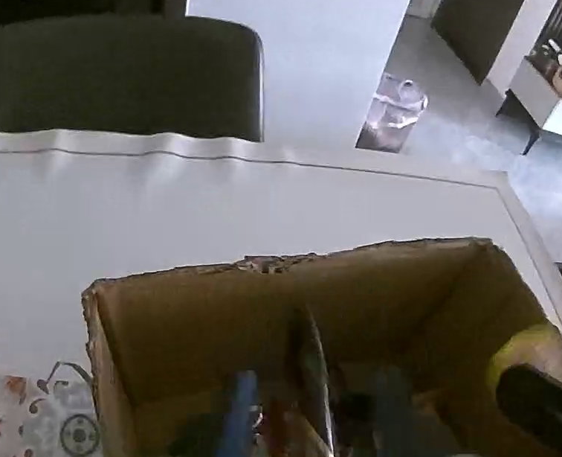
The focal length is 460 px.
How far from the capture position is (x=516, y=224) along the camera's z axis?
0.52 m

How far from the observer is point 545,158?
2.14m

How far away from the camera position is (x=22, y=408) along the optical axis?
28.0 centimetres

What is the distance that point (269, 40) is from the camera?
1209 millimetres

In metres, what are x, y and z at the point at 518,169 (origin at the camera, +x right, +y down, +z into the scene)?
(1.142, -0.305, 1.993)

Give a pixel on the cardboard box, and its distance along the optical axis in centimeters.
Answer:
[183,330], 23.4 centimeters

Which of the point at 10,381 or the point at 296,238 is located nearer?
the point at 10,381

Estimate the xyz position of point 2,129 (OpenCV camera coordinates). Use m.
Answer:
(-0.337, -0.124, 0.471)

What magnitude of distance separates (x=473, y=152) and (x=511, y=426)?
1.97 m

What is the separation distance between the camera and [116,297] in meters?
0.20

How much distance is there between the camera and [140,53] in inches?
19.05

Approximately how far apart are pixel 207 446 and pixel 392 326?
245 mm

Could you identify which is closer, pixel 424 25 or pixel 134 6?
pixel 134 6

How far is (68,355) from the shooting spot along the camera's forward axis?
0.32 m

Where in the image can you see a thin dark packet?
(318,429)

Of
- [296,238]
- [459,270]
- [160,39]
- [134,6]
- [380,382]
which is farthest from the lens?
[134,6]

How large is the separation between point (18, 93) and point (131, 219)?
0.768 ft

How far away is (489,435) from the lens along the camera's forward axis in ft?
0.88

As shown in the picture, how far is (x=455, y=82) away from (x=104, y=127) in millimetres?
2481
